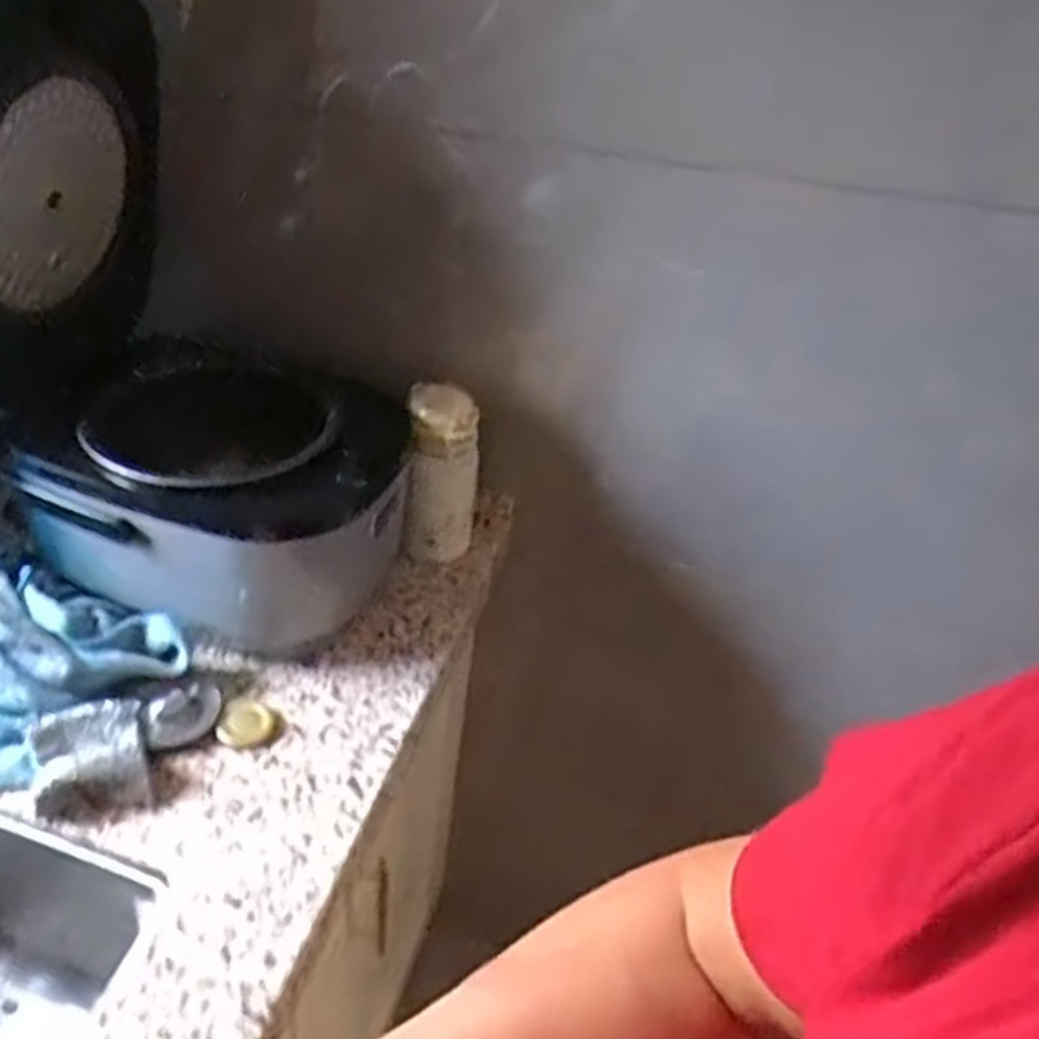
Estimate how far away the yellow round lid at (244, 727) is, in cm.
79.4
